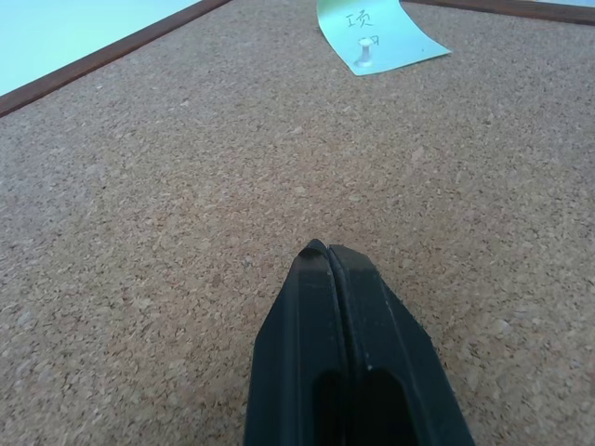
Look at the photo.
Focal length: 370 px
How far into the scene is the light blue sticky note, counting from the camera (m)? about 0.203 m
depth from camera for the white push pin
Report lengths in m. about 0.185 m
